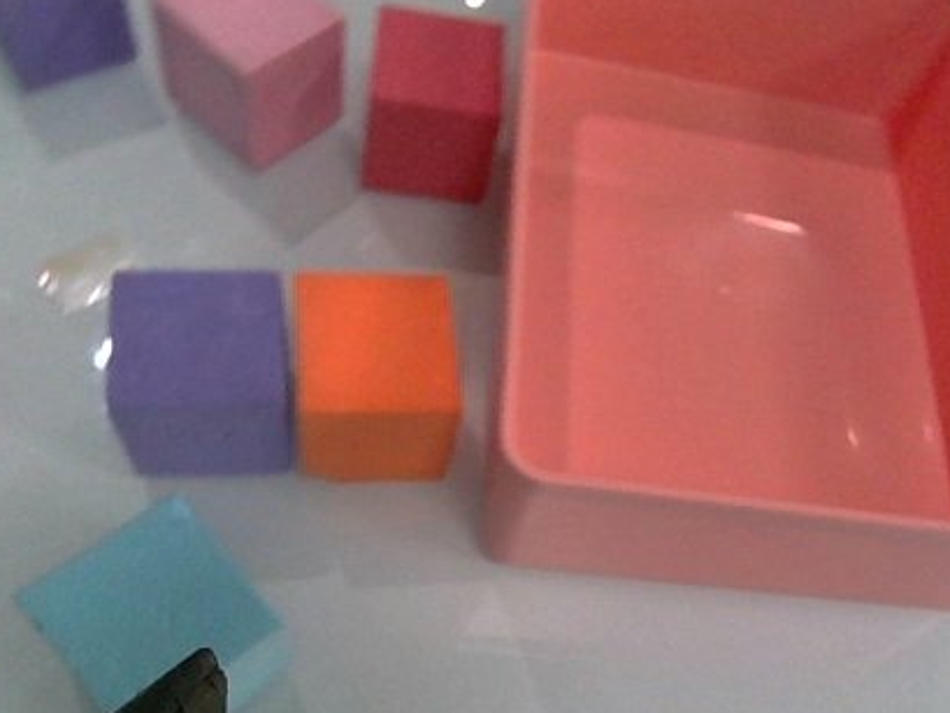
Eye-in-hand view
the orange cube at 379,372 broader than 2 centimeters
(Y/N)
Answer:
Y
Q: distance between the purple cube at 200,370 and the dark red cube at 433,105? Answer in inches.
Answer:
6.4 inches
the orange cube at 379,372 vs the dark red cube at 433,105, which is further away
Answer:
the dark red cube
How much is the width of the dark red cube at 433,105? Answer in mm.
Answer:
56 millimeters
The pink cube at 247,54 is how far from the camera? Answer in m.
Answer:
0.382 meters
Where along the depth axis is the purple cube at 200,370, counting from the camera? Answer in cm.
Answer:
30.7 centimeters
